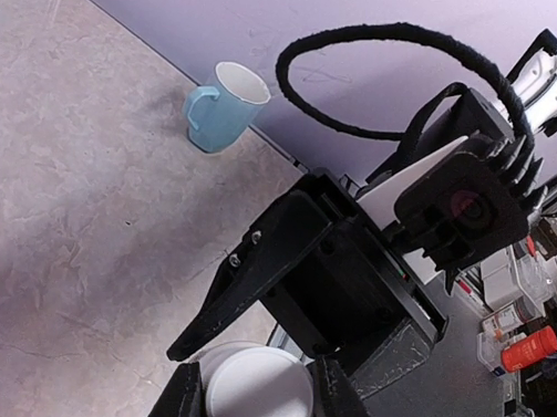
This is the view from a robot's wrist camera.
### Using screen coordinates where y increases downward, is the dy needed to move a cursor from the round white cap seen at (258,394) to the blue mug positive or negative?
negative

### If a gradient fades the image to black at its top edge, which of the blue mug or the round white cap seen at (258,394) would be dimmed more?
the blue mug

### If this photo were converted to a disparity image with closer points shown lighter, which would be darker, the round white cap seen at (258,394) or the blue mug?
the blue mug

